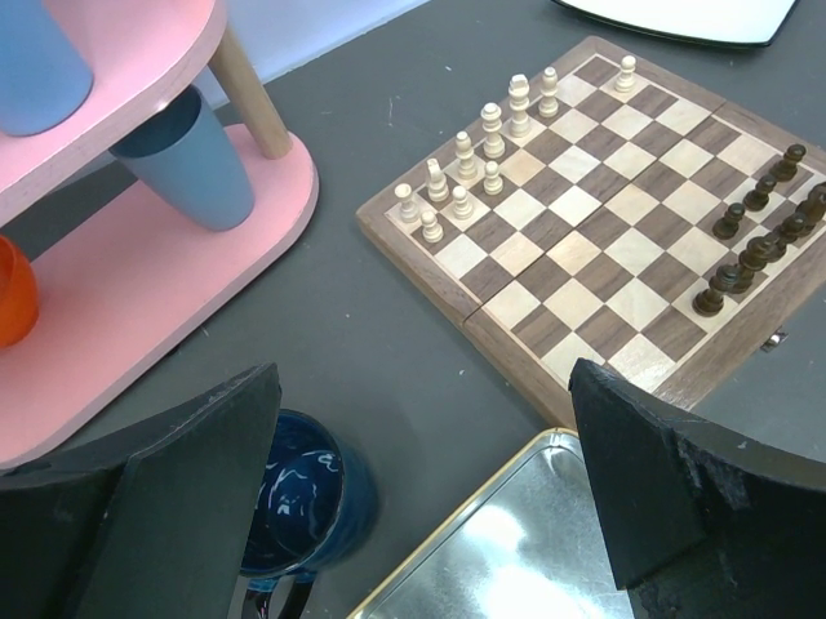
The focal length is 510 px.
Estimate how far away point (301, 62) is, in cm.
58.0
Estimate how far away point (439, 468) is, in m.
0.35
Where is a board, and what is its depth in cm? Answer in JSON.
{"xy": [586, 261], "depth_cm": 36.6}
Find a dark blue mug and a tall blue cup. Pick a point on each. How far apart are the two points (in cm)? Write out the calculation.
Dark blue mug: at (316, 508), depth ≈ 34.6 cm
Tall blue cup: at (182, 154), depth ≈ 35.4 cm
Gap across the image ≈ 26.6 cm
Depth gap = 35.4 - 34.6 = 0.8 cm
Distance = sqrt(gap across the image^2 + depth gap^2) = sqrt(26.6^2 + 0.8^2) = 26.6 cm
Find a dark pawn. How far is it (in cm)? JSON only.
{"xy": [706, 303], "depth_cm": 32.8}
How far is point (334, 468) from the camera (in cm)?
35.3
